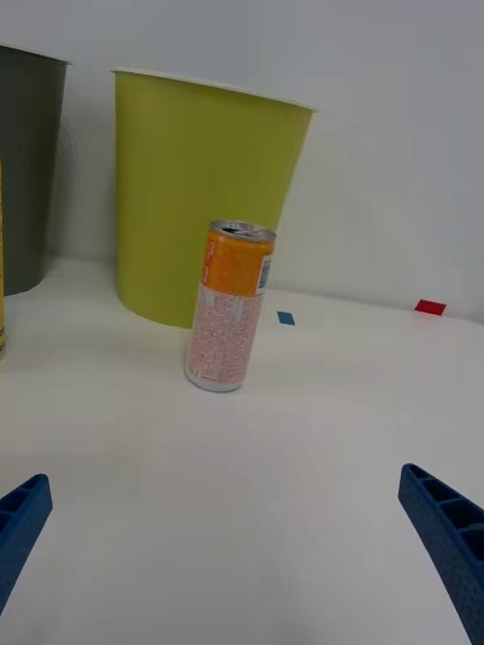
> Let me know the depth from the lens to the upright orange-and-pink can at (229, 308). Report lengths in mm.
363 millimeters.
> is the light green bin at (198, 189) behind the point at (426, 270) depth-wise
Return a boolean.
False
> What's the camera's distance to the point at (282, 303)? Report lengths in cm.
63.0 centimeters.
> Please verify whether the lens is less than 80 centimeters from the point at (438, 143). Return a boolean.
True
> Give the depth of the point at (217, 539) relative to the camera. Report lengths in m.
0.256 meters.
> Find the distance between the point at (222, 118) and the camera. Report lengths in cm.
40.4 centimeters.
